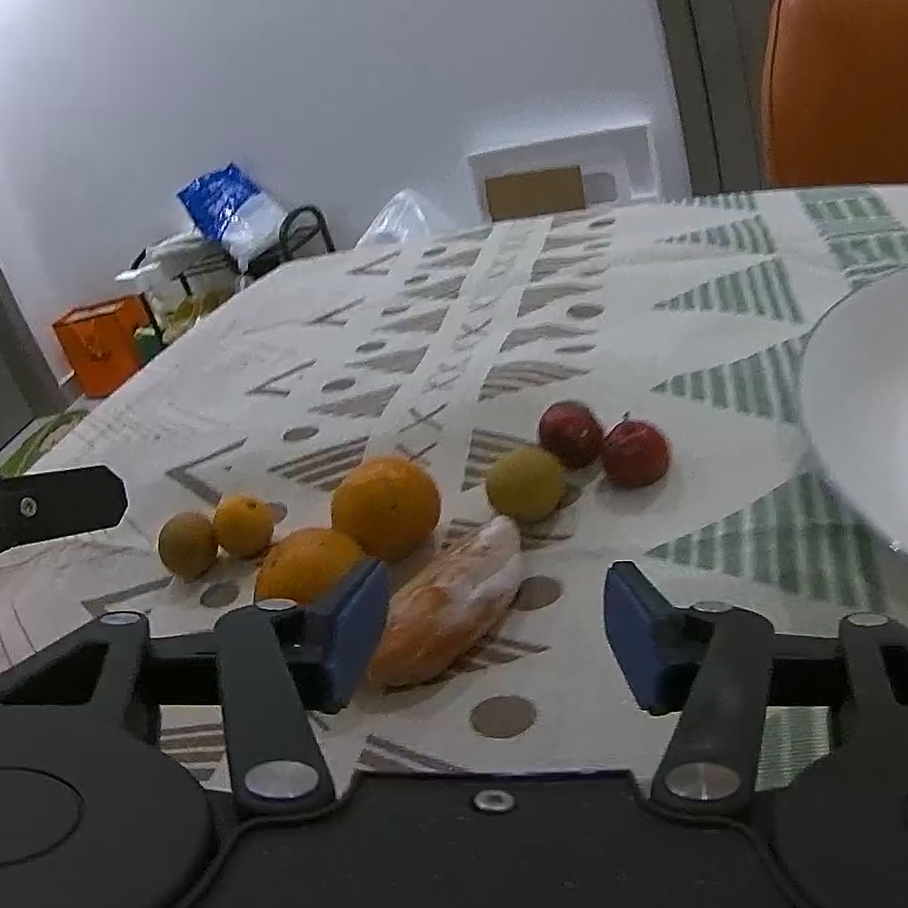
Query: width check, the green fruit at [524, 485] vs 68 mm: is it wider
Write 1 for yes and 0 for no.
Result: 0
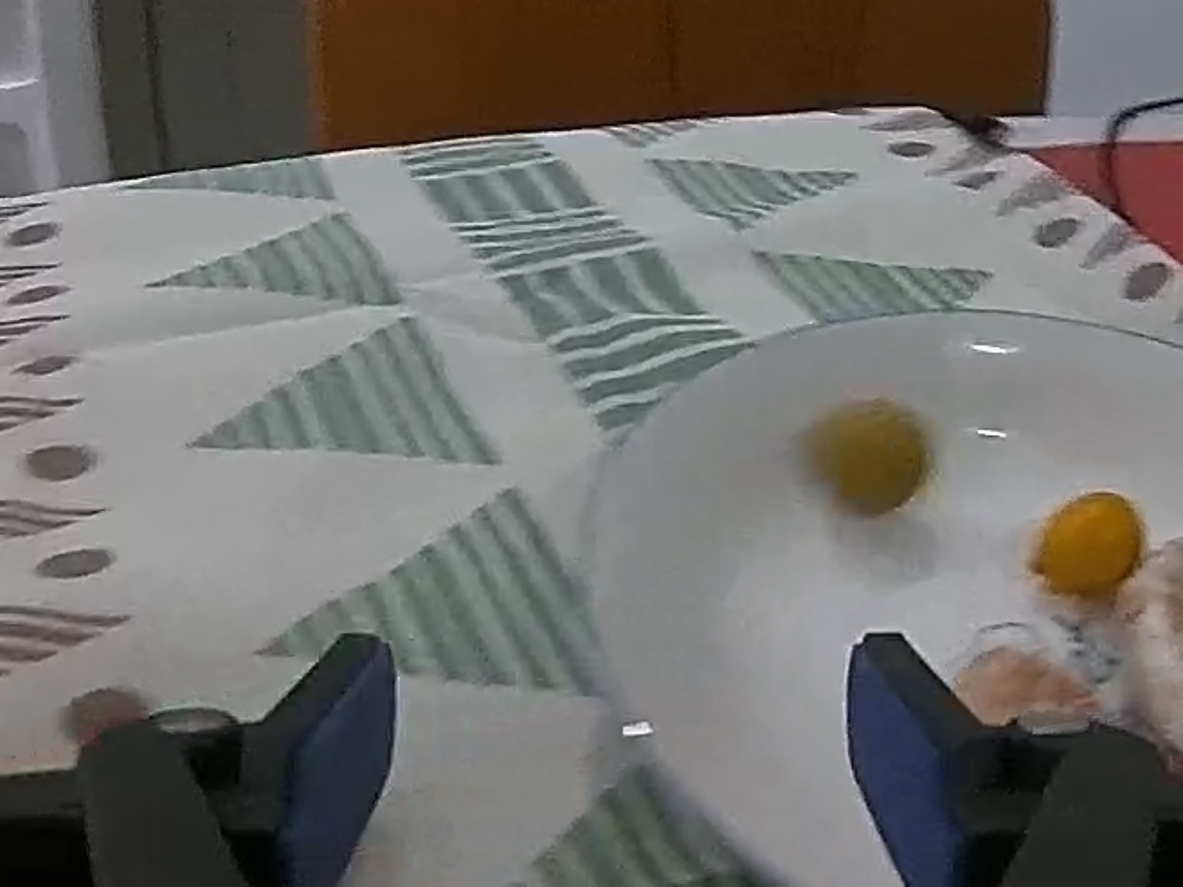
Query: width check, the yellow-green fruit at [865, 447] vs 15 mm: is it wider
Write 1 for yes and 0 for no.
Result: 1
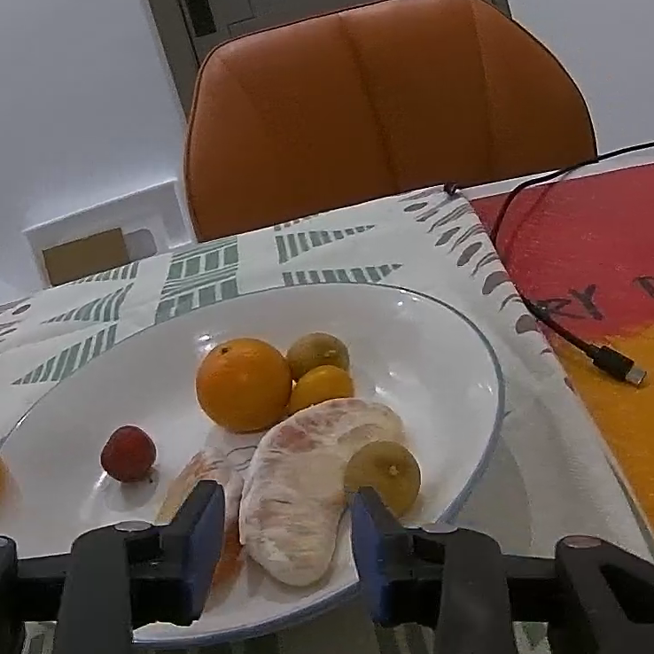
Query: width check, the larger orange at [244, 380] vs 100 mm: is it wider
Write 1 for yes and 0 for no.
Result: 0
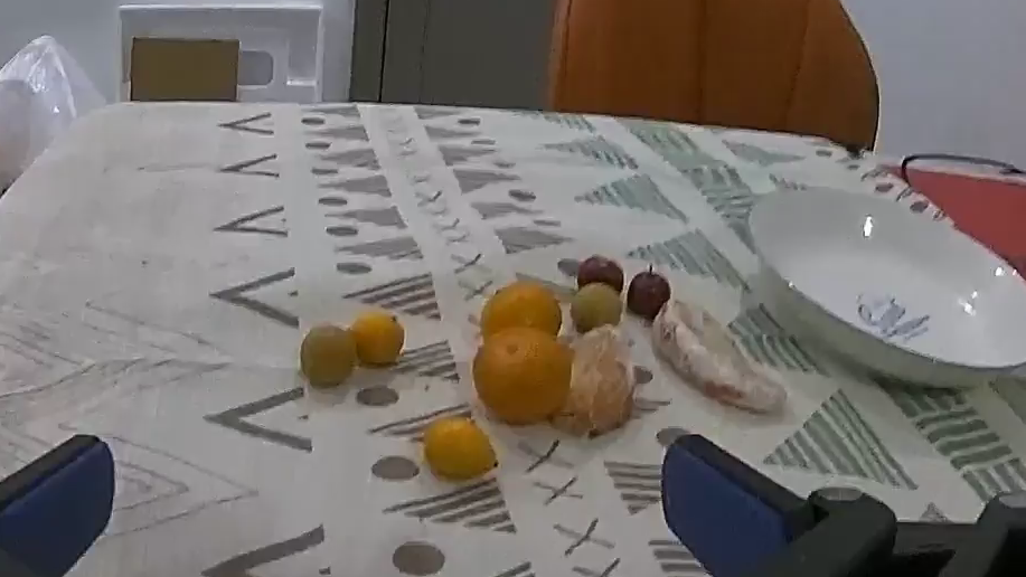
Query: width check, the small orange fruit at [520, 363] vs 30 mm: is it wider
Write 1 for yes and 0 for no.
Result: 1
